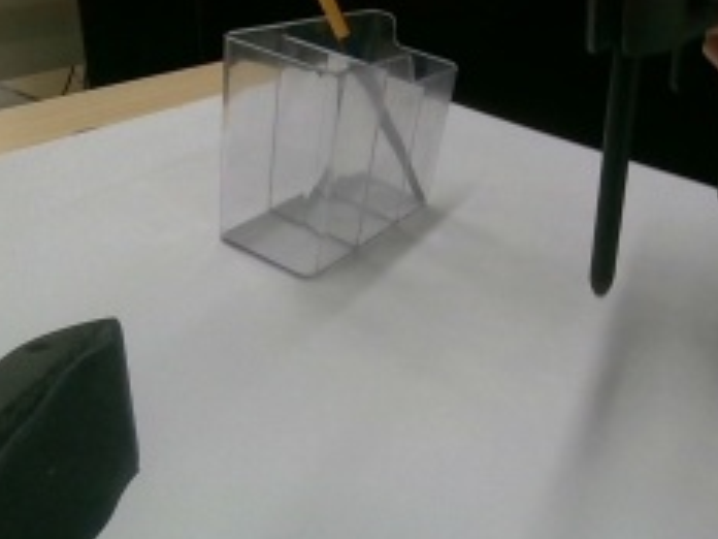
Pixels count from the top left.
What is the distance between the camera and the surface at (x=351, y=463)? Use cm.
23.2
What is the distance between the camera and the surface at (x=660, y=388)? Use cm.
29.1
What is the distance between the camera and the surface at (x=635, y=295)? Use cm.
35.7
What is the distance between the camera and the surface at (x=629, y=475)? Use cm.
24.4
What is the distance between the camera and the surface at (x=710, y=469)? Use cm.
25.3
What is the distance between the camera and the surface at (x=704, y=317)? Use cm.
34.7
